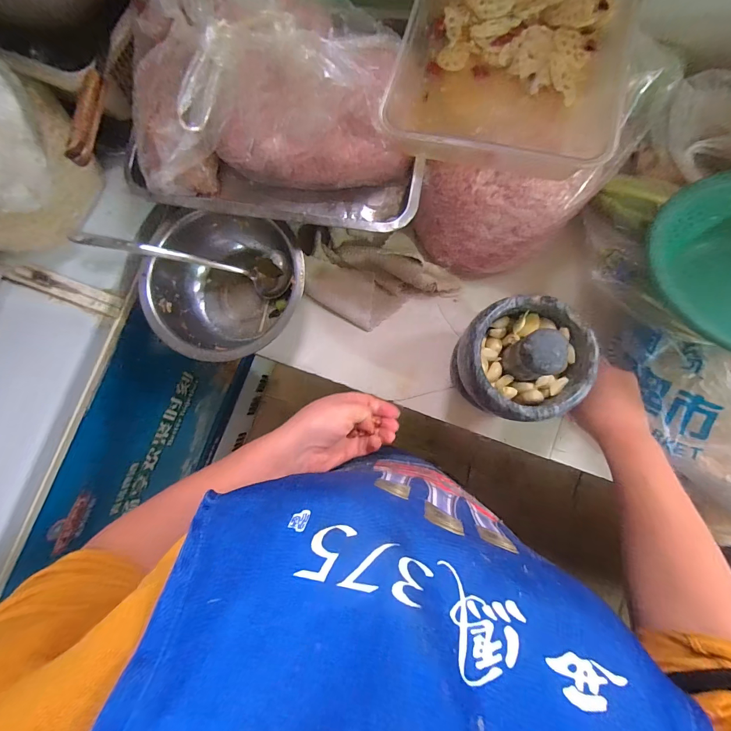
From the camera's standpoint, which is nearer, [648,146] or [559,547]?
[648,146]

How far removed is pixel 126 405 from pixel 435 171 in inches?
24.47

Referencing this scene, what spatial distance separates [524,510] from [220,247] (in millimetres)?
1236

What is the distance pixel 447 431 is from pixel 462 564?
1.230m

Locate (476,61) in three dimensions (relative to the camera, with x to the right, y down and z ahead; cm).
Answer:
(13.0, -35.7, 43.0)

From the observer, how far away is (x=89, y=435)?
585 mm

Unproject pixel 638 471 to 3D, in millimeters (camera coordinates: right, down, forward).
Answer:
(272, 106, 364)

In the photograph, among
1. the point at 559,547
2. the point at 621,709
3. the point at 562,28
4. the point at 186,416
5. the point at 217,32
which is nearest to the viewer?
the point at 621,709

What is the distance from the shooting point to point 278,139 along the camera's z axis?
16.58 inches

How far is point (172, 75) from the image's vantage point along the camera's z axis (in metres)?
0.385

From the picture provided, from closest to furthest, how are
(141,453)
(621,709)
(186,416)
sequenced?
1. (621,709)
2. (141,453)
3. (186,416)

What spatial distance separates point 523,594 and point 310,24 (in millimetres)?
561

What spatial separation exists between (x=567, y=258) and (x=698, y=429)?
10.64 inches

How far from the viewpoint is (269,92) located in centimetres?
40.0

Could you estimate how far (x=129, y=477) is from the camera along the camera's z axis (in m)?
0.740

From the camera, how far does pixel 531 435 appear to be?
531 mm

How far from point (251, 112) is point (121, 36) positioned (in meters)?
0.211

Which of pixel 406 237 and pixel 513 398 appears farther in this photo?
pixel 406 237

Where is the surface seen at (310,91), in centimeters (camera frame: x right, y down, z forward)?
(-5.8, -28.8, 38.4)

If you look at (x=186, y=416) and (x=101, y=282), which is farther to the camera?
(x=186, y=416)

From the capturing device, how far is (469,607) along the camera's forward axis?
0.192 m

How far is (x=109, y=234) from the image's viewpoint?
526 millimetres

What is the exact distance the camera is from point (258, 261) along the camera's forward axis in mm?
561
